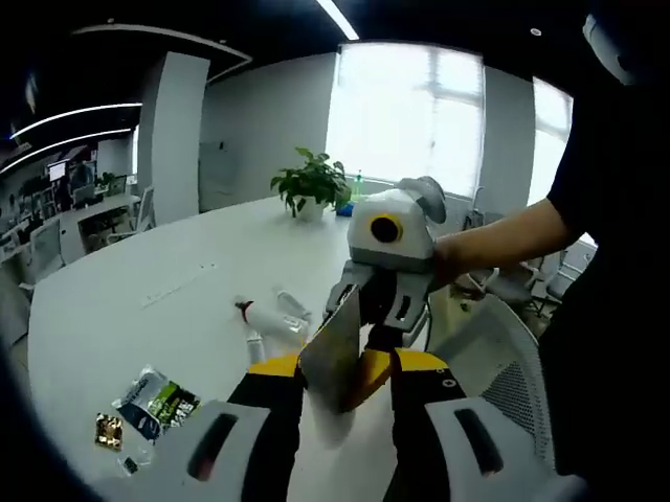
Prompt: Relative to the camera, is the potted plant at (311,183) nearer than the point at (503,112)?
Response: yep

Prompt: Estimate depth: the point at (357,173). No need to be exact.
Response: Around 2.5 m.

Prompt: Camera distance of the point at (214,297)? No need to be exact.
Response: Approximately 0.5 m.

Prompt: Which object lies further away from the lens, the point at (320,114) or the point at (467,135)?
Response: Probably the point at (320,114).

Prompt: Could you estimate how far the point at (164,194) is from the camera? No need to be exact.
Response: It's about 2.1 m away.

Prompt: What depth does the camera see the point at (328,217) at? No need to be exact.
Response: Looks like 1.2 m.

